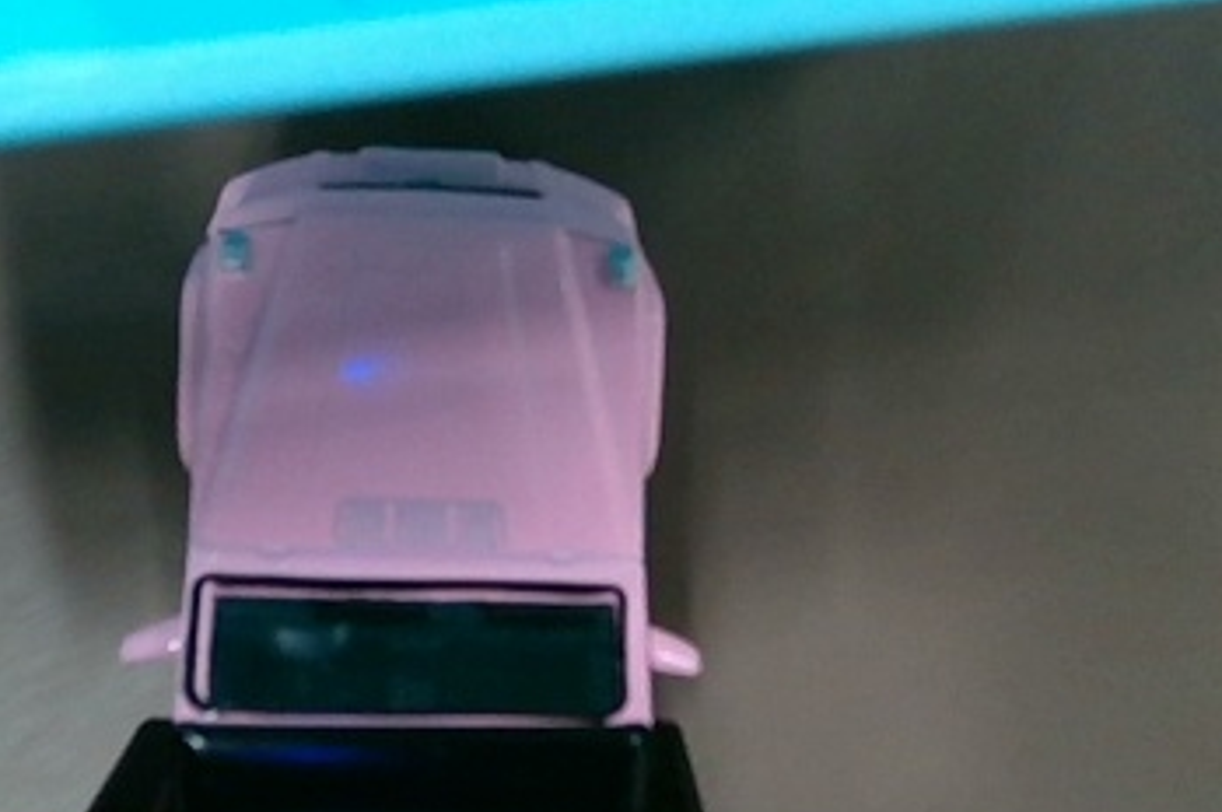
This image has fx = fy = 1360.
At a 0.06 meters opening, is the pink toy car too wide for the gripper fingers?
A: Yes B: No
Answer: B
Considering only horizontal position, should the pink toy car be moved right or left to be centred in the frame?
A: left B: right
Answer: B
